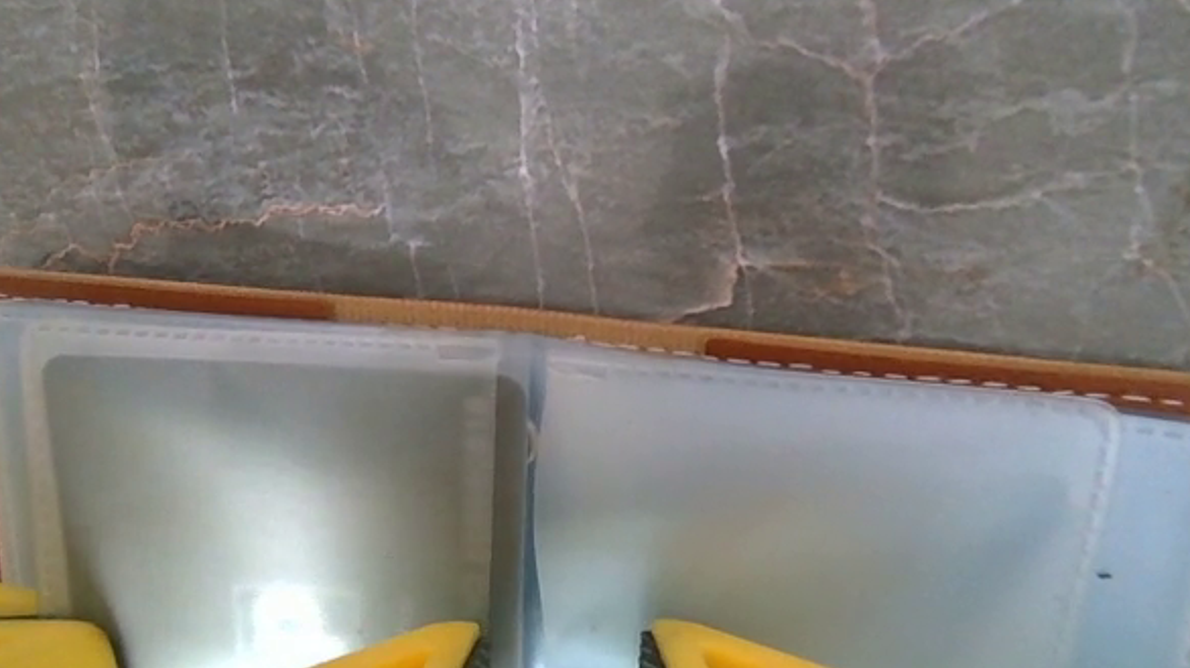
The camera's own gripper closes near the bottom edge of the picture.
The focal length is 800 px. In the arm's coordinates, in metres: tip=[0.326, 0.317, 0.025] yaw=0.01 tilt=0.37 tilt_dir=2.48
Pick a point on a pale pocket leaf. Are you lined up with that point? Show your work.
Pale pocket leaf: at (551, 547)
Where the gripper would land: (565, 655)
Offset right in the image ≈ -0.002 m
Offset up in the image ≈ 0.015 m
Image right, in the arm's axes = (cos(yaw), sin(yaw)) = (cos(0.01), sin(0.01)) = (1.000, 0.010)
Image up, in the arm's axes = (-sin(yaw), cos(yaw)) = (-0.010, 1.000)
Move = offset right * image right + offset up * image up = -0.002 * (1.000, 0.010) + 0.015 * (-0.010, 1.000) = (-0.002, 0.015) m
Goal = tip + move = (0.326, 0.317) + (-0.002, 0.015) = (0.324, 0.332) m
Length of the move = sqrt((-0.002)^2 + 0.015^2) = 0.015 m
Lined up (within 0.02 m)? 0.015 < 0.02, so yes
